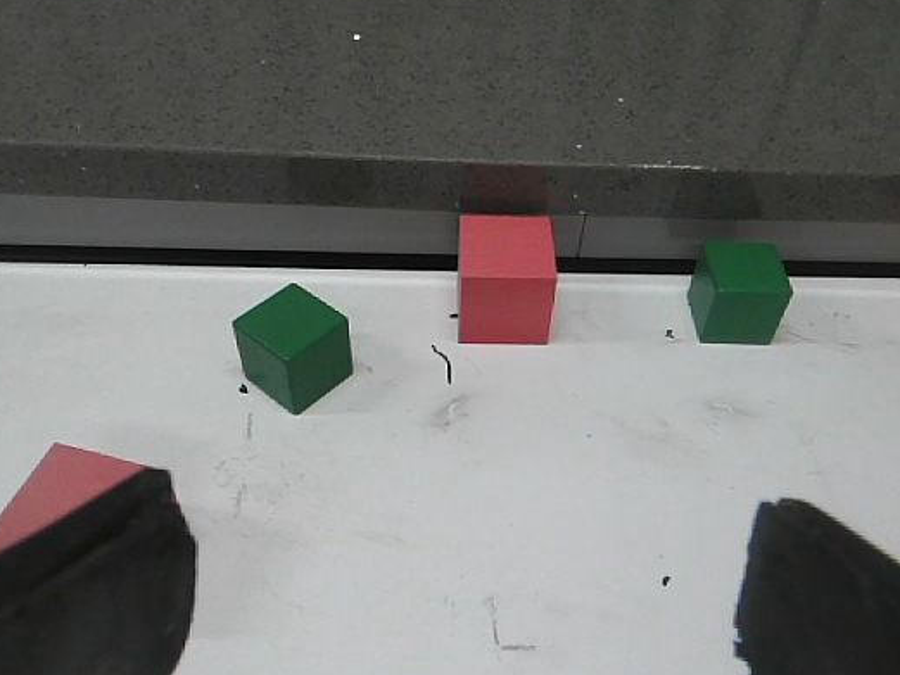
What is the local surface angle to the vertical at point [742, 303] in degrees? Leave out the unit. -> 2
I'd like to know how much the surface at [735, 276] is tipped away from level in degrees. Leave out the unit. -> 3
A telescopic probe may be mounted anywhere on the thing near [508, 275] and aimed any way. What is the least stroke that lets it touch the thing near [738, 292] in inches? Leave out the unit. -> 3.8
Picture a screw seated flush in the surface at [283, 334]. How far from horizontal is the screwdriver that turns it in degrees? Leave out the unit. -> 89
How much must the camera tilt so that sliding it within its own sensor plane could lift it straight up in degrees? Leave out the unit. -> 46
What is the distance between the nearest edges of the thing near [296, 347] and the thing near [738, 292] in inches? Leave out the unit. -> 8.8
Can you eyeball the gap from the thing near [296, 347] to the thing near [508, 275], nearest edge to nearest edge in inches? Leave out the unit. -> 2.8
